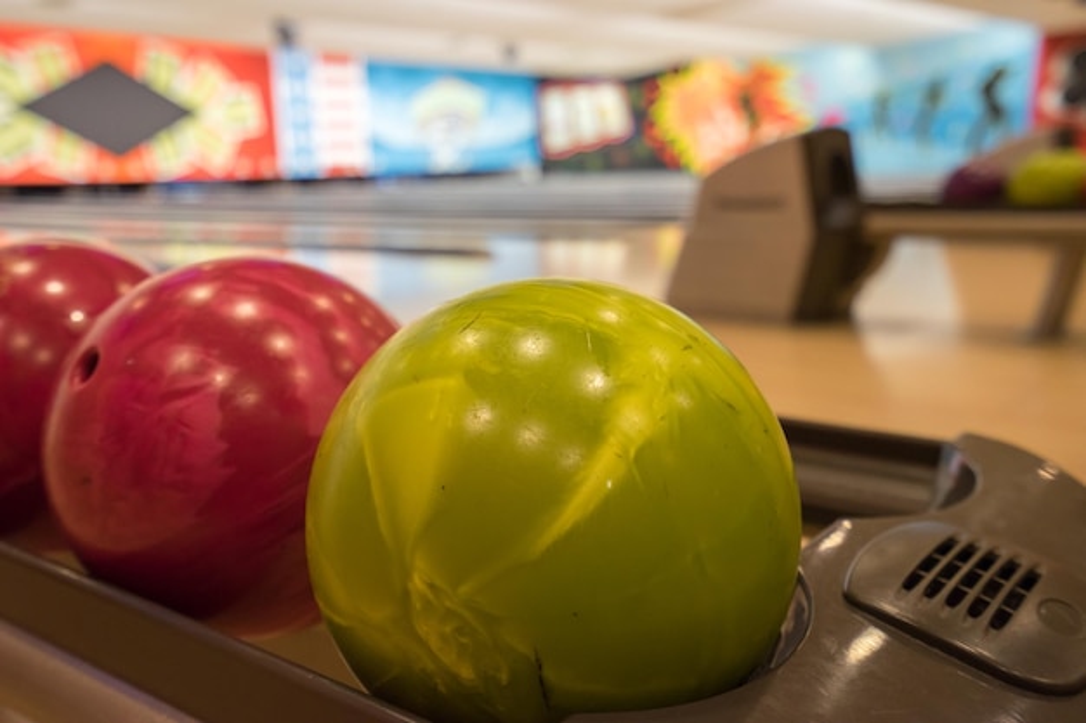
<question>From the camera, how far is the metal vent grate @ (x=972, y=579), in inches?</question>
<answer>Roughly 34.9 inches</answer>
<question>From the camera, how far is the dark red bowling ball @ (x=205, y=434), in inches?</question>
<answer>Roughly 36.3 inches</answer>
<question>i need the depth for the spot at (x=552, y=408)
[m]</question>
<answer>Roughly 0.839 metres</answer>
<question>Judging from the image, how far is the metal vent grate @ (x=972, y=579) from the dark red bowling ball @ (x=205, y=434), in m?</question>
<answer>Roughly 0.439 metres</answer>
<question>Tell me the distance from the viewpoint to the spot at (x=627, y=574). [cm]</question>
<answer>Roughly 82.8 centimetres</answer>
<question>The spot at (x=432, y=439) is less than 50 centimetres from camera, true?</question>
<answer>No</answer>
